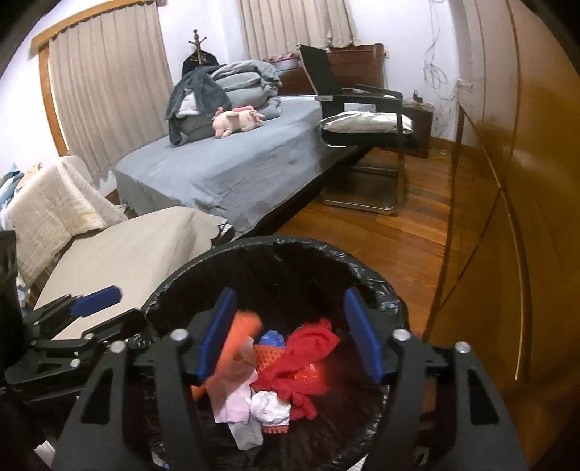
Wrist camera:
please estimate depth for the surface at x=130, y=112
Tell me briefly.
Looking through the camera, the surface at x=130, y=112 is about 68.4 inches away.

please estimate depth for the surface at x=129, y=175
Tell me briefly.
Looking through the camera, the surface at x=129, y=175 is about 46.3 inches away.

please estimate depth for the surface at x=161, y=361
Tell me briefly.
Looking through the camera, the surface at x=161, y=361 is about 2.4 inches away.

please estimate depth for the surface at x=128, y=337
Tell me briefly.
Looking through the camera, the surface at x=128, y=337 is about 4.4 inches away.

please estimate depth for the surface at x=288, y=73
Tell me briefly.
Looking through the camera, the surface at x=288, y=73 is about 83.0 inches away.

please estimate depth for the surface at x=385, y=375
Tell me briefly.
Looking through the camera, the surface at x=385, y=375 is about 2.4 inches away.

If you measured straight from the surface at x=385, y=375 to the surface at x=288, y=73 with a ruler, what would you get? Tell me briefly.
The distance of the surface at x=385, y=375 from the surface at x=288, y=73 is about 112.5 inches.

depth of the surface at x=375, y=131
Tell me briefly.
In this image, the depth of the surface at x=375, y=131 is roughly 34.9 inches.

